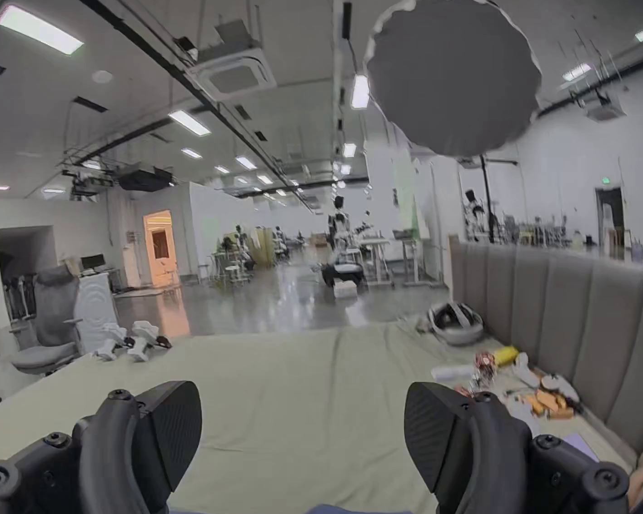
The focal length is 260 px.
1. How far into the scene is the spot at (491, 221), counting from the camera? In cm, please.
135.8
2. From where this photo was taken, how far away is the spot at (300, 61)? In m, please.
5.138
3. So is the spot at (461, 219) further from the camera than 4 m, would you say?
no
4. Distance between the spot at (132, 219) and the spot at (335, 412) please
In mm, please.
8651
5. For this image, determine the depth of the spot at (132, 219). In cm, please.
665.6
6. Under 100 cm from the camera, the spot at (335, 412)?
yes
